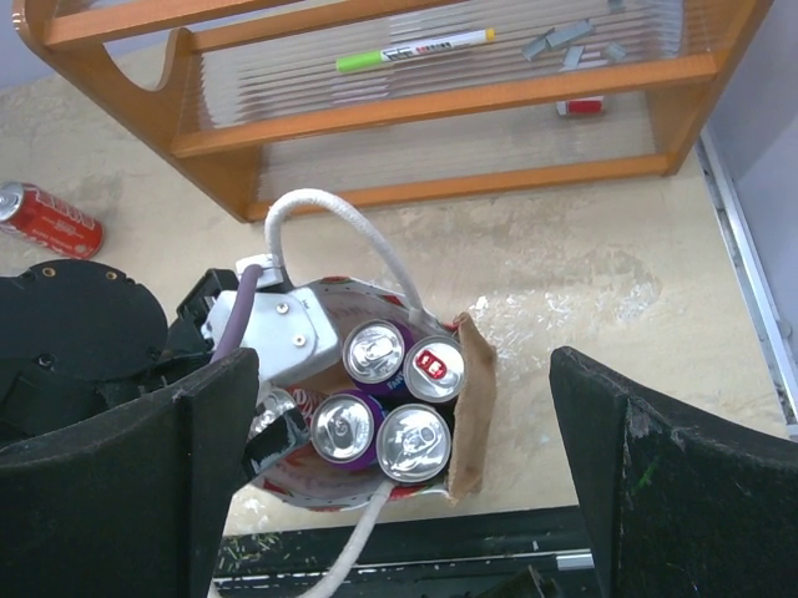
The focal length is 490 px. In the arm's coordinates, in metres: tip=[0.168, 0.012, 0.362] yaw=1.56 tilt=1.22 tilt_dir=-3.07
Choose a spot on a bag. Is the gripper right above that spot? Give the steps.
Bag: pixel (474, 399)
Where the gripper would land: (478, 425)
Error right in the image ≈ 0.001 m
Error up in the image ≈ 0.016 m
Image right, in the arm's axes = (cos(yaw), sin(yaw)) = (cos(1.56), sin(1.56)) = (0.011, 1.000)
Image up, in the arm's axes = (-sin(yaw), cos(yaw)) = (-1.000, 0.011)
Move = error right * image right + error up * image up = 0.001 * (0.011, 1.000) + 0.016 * (-1.000, 0.011) = (-0.016, 0.001) m
Goal = tip + move = (0.168, 0.012) + (-0.016, 0.001) = (0.152, 0.013) m
Length of the move = sqrt((-0.016)^2 + 0.001^2) = 0.016 m
Lined up (within 0.02 m)? 0.016 < 0.02, so yes
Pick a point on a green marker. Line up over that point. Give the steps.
Green marker: pixel (412, 47)
Where the gripper would land: (478, 425)
Error right in the image ≈ -0.035 m
Error up in the image ≈ 0.315 m
Image right, in the arm's axes = (cos(yaw), sin(yaw)) = (cos(1.56), sin(1.56)) = (0.011, 1.000)
Image up, in the arm's axes = (-sin(yaw), cos(yaw)) = (-1.000, 0.011)
Move = error right * image right + error up * image up = -0.035 * (0.011, 1.000) + 0.315 * (-1.000, 0.011) = (-0.315, -0.032) m
Goal = tip + move = (0.168, 0.012) + (-0.315, -0.032) = (-0.147, -0.020) m
Length of the move = sqrt((-0.315)^2 + (-0.032)^2) = 0.317 m
Lined up before moving (within 0.02 m)? 0.317 >= 0.02, so no
